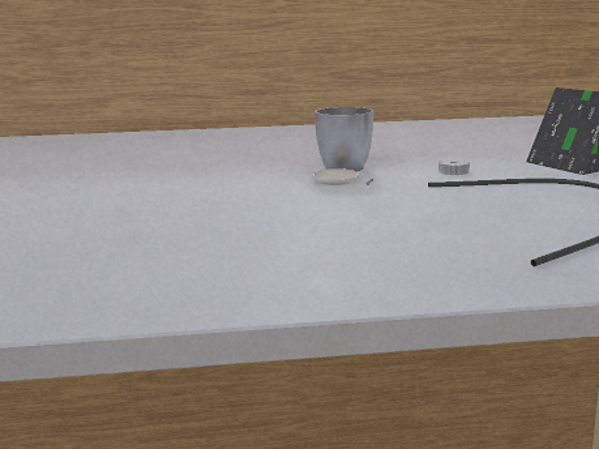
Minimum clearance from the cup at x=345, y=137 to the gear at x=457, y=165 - 10.1 centimetres
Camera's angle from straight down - 72 deg
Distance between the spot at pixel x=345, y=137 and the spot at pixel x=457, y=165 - 16.2 centimetres
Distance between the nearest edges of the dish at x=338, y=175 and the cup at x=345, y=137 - 1.5 centimetres
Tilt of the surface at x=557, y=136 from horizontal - 63 deg
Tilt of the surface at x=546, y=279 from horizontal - 0 deg
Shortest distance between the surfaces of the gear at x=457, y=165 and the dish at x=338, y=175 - 12.4 centimetres
